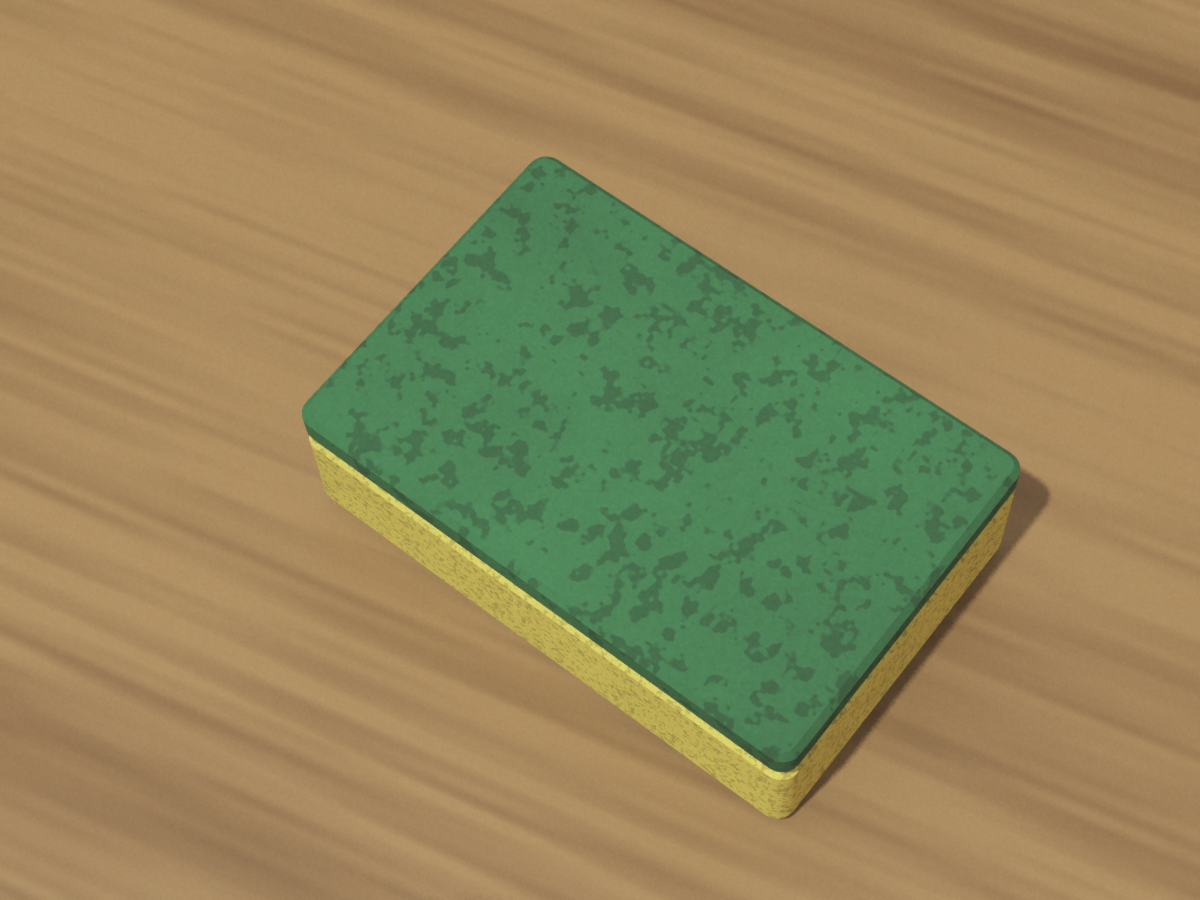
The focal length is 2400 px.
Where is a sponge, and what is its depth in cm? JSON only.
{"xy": [662, 480], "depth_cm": 32.8}
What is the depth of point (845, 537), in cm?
32.4
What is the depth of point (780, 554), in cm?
32.3
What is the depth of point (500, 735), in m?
0.340
